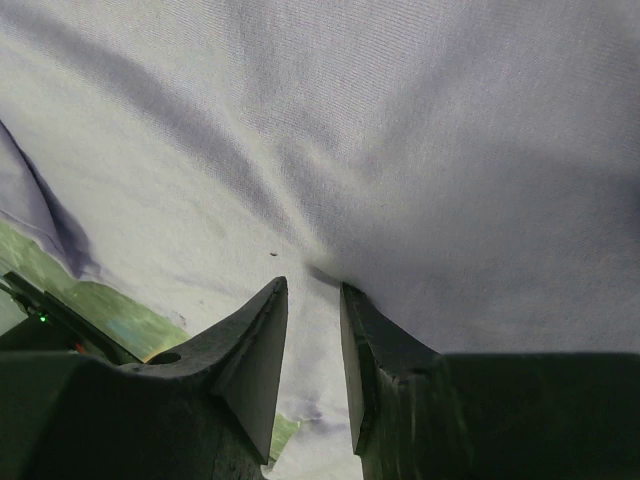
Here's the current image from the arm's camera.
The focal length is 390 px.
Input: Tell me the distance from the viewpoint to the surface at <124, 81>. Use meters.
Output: Approximately 0.140 meters.
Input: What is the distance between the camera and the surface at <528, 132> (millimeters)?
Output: Approximately 81 millimeters.
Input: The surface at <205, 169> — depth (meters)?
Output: Approximately 0.146 meters.
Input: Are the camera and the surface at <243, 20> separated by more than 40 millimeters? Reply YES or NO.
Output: YES.
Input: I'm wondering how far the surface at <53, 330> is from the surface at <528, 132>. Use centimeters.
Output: Approximately 53.7 centimeters.
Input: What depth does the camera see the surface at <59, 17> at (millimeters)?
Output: Approximately 140 millimeters.
